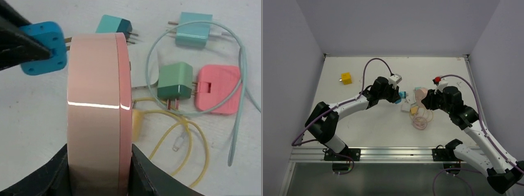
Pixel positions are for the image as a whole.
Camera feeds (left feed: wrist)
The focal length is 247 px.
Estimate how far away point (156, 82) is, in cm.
34.7
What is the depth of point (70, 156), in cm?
10.7
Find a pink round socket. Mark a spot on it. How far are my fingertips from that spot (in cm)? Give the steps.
Where the fingertips would meet: at (101, 149), depth ≈ 14.9 cm
Pink round socket: at (93, 78), depth ≈ 10.5 cm
Forward = object depth - fingertip depth = 10.5 - 14.9 = -4.4 cm
Right of the fingertips ≈ -0.3 cm
Down from the fingertips ≈ -3.5 cm
Total distance = √(forward² + right² + down²) = √((-4.4)² + (-0.3)² + (-3.5)²) = 5.6 cm
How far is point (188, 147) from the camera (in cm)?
33.6
